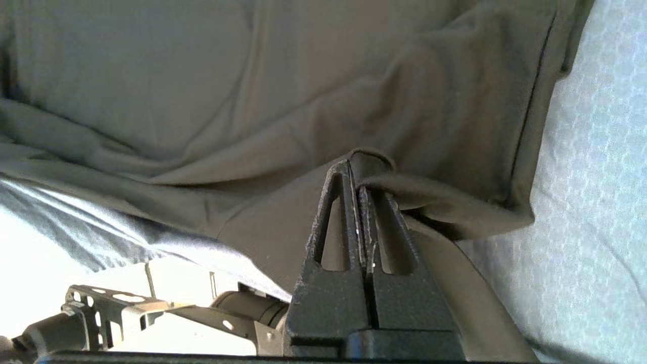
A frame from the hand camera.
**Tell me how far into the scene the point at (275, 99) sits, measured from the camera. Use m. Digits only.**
0.222

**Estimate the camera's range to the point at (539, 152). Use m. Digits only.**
0.160

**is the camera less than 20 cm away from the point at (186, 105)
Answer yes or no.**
no

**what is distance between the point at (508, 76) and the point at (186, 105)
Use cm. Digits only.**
22.9

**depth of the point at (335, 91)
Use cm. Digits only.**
18.8

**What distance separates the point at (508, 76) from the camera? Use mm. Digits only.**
148

